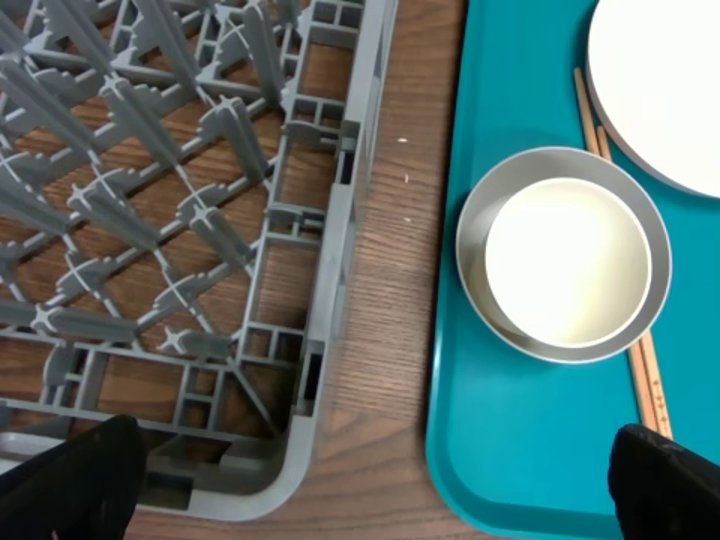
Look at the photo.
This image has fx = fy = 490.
**If the grey dish rack at 29,50 were pushed directly toward the centre of the photo, which way would it move in the image, left or right?
1: right 2: left**
1: right

**If the grey dish rack at 29,50 were pushed to the left in the image, would it end up nearer the photo's centre?
1: no 2: yes**
1: no

